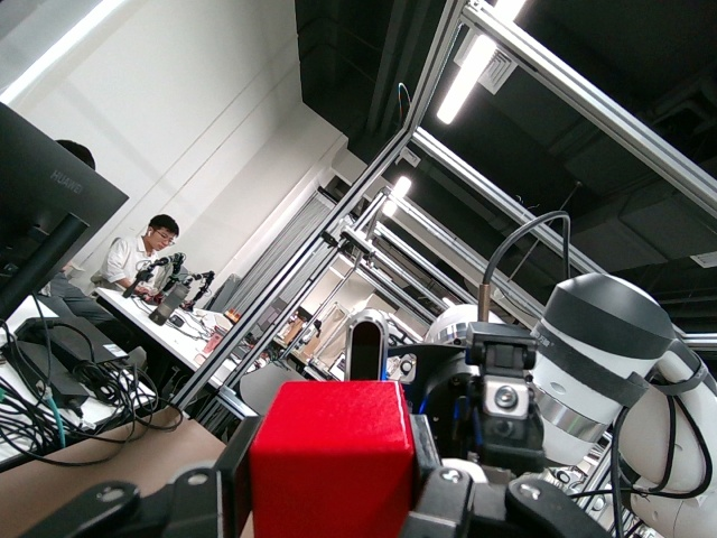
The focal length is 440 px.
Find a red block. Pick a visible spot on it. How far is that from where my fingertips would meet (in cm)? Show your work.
Where the fingertips would meet: at (334, 438), depth ≈ 16.4 cm
Red block: at (332, 448), depth ≈ 12.6 cm
Forward = object depth - fingertip depth = 12.6 - 16.4 = -3.8 cm
Right of the fingertips ≈ 0.2 cm
Down from the fingertips ≈ -1.1 cm
Distance = √(forward² + right² + down²) = √((-3.8)² + 0.2² + (-1.1)²) = 4.0 cm
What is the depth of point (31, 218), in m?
0.799
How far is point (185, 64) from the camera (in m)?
3.000
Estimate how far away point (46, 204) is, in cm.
81.3
